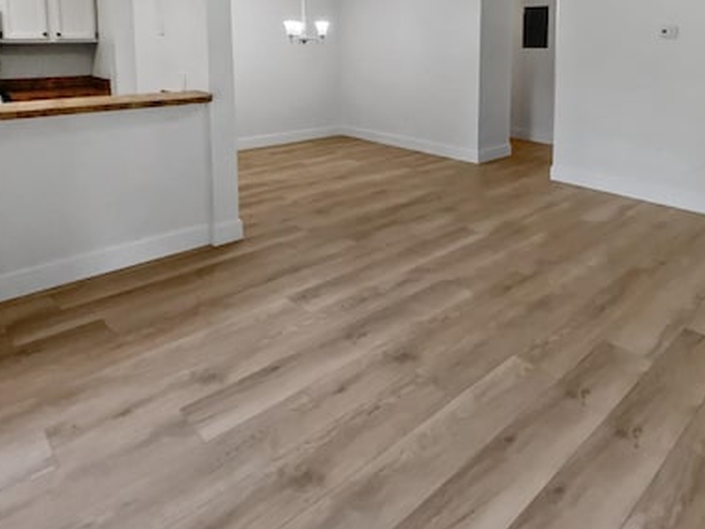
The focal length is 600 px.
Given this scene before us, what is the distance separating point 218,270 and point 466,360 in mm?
1893

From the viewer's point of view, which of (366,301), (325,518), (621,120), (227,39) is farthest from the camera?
(621,120)

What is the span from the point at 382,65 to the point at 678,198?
14.2 feet

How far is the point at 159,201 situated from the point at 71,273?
2.34 feet

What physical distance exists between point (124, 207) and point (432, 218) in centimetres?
234

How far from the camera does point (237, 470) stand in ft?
7.13

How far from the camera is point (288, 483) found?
2.10 metres

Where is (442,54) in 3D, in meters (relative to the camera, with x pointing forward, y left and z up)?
(7.14, -1.11, 2.59)

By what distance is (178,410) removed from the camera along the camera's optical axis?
253 cm

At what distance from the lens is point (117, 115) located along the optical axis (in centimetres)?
384

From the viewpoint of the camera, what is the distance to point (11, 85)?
647 centimetres

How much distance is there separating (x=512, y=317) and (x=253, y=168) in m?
4.41

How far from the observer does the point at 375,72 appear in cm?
813

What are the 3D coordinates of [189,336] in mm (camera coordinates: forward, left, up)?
(3137, 811, -352)

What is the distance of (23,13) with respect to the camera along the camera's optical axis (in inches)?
244

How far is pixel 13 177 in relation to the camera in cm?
353

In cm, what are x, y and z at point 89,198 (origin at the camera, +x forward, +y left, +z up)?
(385, 162, 43)

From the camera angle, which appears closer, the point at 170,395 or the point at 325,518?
the point at 325,518

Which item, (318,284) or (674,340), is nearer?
(674,340)

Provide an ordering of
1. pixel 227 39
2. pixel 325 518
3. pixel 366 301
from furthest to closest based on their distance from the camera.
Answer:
1. pixel 227 39
2. pixel 366 301
3. pixel 325 518

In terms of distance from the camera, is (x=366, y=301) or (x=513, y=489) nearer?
(x=513, y=489)

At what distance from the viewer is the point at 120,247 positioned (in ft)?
13.3

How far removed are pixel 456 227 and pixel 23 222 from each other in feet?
9.63
